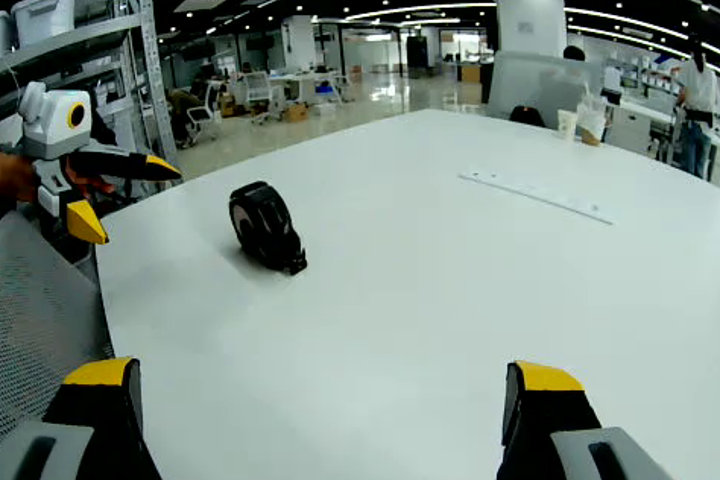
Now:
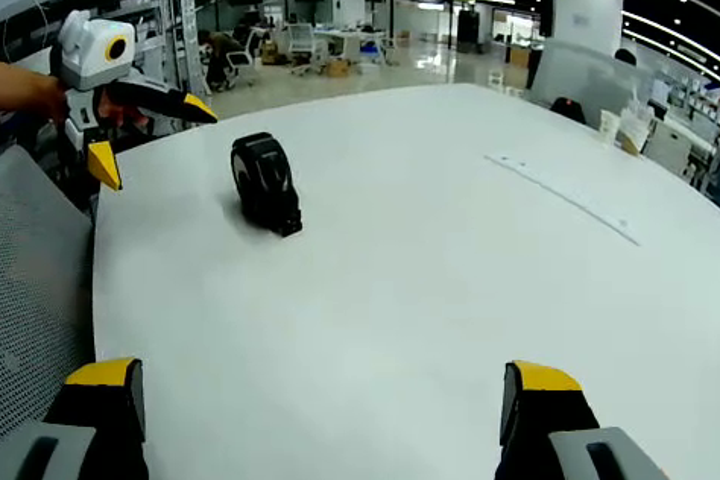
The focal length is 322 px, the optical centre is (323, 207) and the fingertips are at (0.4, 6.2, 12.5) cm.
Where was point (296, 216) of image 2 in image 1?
[301, 255]
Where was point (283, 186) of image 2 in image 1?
[284, 229]
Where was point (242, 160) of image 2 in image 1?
[243, 209]
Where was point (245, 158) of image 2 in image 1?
[246, 207]
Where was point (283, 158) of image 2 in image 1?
[282, 203]
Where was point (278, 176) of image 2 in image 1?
[281, 220]
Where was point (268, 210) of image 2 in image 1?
[272, 253]
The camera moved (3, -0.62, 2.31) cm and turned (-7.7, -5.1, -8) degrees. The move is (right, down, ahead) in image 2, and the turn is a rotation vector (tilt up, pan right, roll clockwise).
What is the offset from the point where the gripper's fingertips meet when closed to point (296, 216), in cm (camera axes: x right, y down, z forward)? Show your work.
In image 1: (301, 255)
Lens distortion: small
Without the rotation = (301, 255) rotated by (7.7, 5.1, 8) degrees = (326, 210)
Shift in x = 326 - 296 = 30 px
Pixels from centre = 326 - 323 = 3 px
Depth = (focal length * move right - pixels from centre * move ahead) / shift = (322 * 3 - 3 * 2.31) / 30 = (966 - 6.93) / 30 = 959.07 / 30 = 32.0 cm
Right of the camera = (x - centre x) * depth / focal length = (296 - 323) * 32.0 / 322 = -2.7 cm
Down from the camera = (y - centre y) * depth / focal length = (216 - 207) * 32.0 / 322 = 0.9 cm
Offset = (right, down, depth) - fingertips = (-2.7, 0.9, 32.0) - (0.4, 6.2, 12.5) = (-3.1, -5.3, 19.5) cm
Between the fingers? no
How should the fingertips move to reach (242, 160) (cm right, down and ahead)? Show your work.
In image 1: (243, 209)
Lens distortion: small
Without the rotation = (243, 209) rotated by (7.7, 5.1, 8) degrees = (276, 157)
Shift in x = 276 - 242 = 34 px
Pixels from centre = 276 - 323 = -47 px
Depth = (focal length * move right - pixels from centre * move ahead) / shift = (322 * 3 - (-47) * 2.31) / 34 = (966 - (-108.57)) / 34 = 1074.57 / 34 = 31.6 cm
Right of the camera ≈ -8.2 cm
Down from the camera ≈ -4.8 cm
Offset = (right, down, depth) - fingertips = (-8.2, -4.8, 31.6) - (0.4, 6.2, 12.5) = (-8.6, -11.0, 19.1) cm
Between the fingers? no
